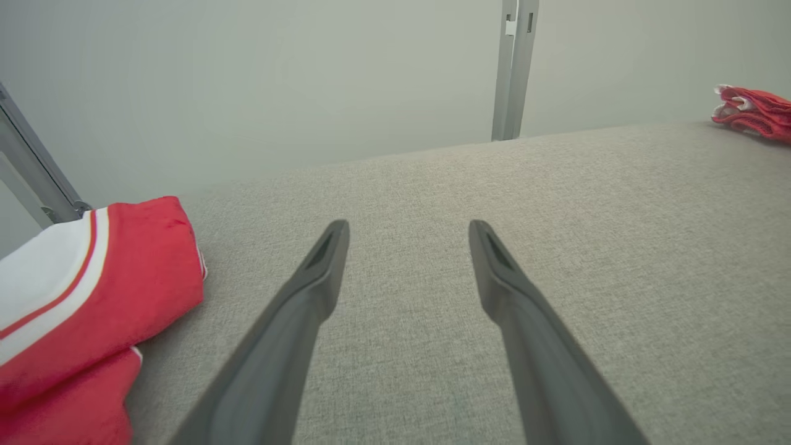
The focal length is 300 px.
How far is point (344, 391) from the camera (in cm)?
15.4
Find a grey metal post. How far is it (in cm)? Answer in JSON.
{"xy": [512, 68], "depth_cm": 63.8}
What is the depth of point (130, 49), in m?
0.523
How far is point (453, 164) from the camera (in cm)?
35.1
